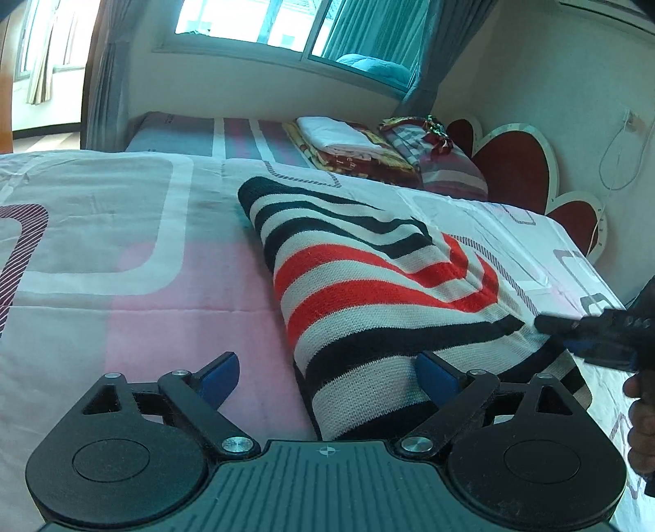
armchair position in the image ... not in frame
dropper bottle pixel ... not found
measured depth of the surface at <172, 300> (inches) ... 7
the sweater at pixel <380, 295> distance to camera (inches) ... 7
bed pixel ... <122, 295>
